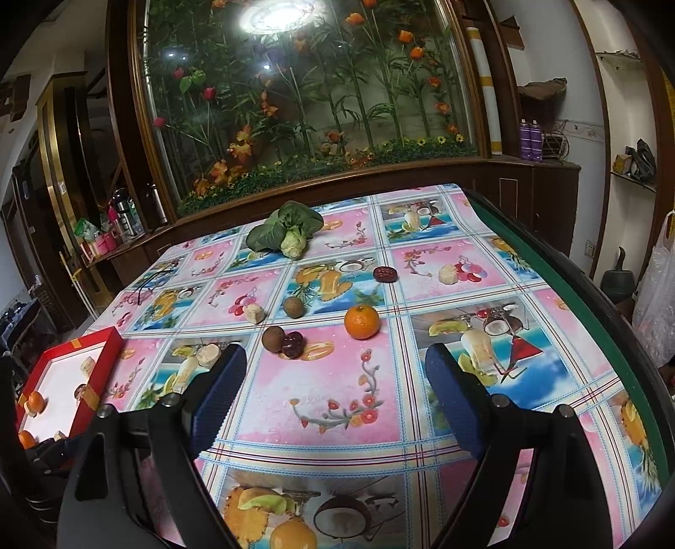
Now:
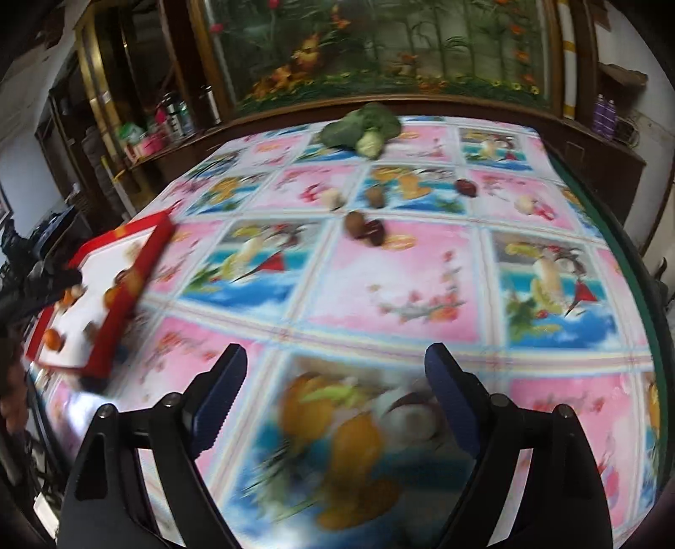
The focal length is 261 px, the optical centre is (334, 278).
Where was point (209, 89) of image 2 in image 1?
[154, 187]
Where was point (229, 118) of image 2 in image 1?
[174, 217]
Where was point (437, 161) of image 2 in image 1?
[360, 248]
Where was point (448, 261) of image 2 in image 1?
[366, 361]
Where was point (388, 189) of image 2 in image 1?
[309, 292]
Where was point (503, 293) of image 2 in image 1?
[426, 382]
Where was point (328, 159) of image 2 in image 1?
[256, 265]
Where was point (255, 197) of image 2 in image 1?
[191, 312]
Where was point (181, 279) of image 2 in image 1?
[132, 397]
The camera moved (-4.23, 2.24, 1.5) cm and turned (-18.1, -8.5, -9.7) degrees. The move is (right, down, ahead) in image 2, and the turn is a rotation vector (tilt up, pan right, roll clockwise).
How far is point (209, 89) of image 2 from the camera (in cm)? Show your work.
Match in image 1: (154, 187)
Lens distortion: too large to triangulate
Depth by eye ≈ 113.1 cm
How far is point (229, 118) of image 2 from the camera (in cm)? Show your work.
Match in image 1: (174, 217)
Lens distortion: too large to triangulate
Depth by eye ≈ 121.8 cm
